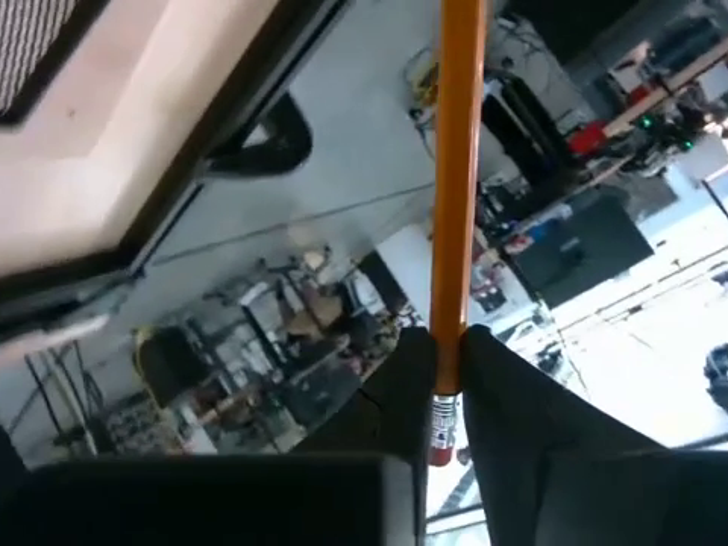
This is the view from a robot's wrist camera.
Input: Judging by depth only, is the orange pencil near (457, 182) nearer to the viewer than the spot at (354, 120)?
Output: yes
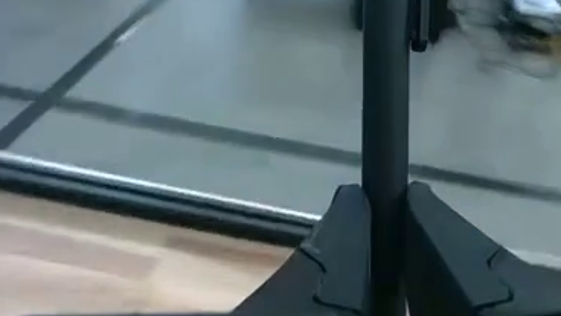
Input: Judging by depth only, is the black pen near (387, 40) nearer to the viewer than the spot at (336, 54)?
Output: yes
